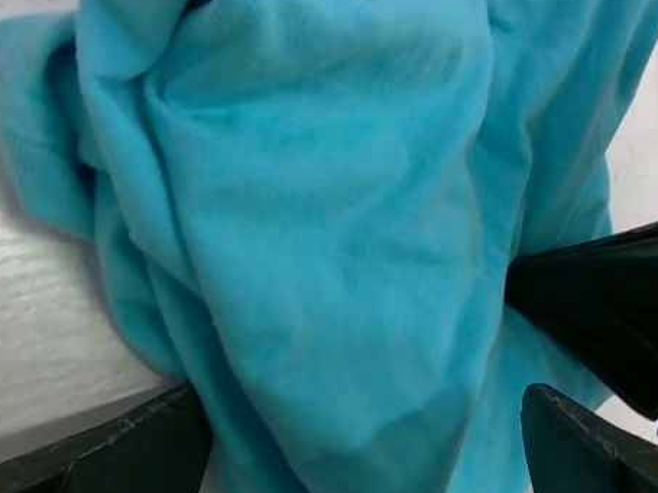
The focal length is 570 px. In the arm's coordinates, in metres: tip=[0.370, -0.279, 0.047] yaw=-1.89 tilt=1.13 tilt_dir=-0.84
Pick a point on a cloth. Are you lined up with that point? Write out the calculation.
Cloth: at (305, 169)
Spot straight below the gripper: (363, 394)
Offset right in the image: about -0.022 m
Offset up in the image: about 0.054 m
Image right, in the arm's axes = (cos(yaw), sin(yaw)) = (cos(-1.89), sin(-1.89)) = (-0.314, -0.949)
Image up, in the arm's axes = (-sin(yaw), cos(yaw)) = (0.949, -0.314)
Move = offset right * image right + offset up * image up = -0.022 * (-0.314, -0.949) + 0.054 * (0.949, -0.314) = (0.058, 0.004) m
Target = tip + move = (0.370, -0.279) + (0.058, 0.004) = (0.428, -0.275) m
Length of the move = sqrt(0.058^2 + 0.004^2) = 0.058 m
Lined up (within 0.02 m)? 0.058 >= 0.02, so no
